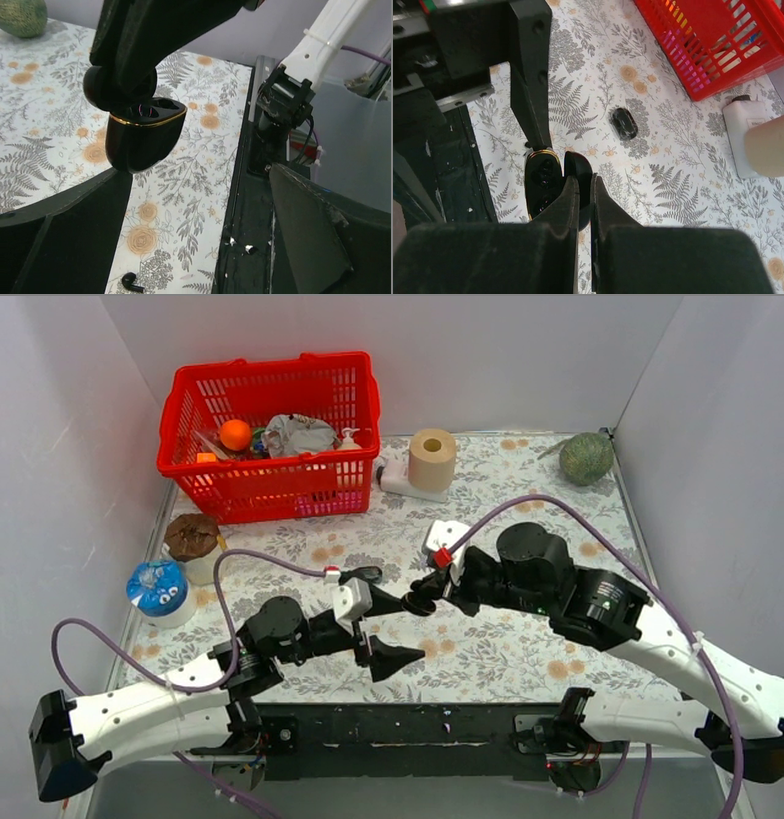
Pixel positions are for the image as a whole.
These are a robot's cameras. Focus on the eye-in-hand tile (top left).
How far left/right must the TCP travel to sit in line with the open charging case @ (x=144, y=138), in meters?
0.024 m to the left

